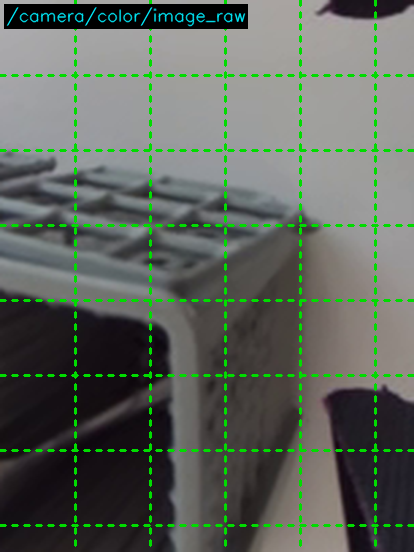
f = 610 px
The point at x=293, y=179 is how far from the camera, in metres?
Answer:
0.181 m
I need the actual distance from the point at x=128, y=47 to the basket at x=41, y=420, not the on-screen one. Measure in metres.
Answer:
0.119 m
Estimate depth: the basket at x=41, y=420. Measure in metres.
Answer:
0.139 m
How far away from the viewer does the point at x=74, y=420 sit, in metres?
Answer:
0.154 m
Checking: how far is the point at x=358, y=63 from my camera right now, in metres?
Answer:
0.168 m
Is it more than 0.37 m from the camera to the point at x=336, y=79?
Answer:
No
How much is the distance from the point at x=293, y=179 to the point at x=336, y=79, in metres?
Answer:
0.033 m
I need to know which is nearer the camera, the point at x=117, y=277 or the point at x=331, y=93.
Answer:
The point at x=117, y=277
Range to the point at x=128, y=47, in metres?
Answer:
0.187 m
